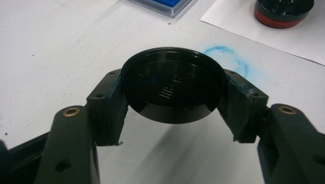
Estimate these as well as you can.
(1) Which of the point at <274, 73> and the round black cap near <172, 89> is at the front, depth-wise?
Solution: round black cap near <172, 89>
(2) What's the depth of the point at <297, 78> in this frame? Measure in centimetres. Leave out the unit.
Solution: 14.9
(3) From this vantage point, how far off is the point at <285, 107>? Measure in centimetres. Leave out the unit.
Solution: 7.3
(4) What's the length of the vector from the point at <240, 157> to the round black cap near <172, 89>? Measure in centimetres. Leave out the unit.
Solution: 7.4
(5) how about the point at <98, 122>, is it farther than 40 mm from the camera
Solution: Yes
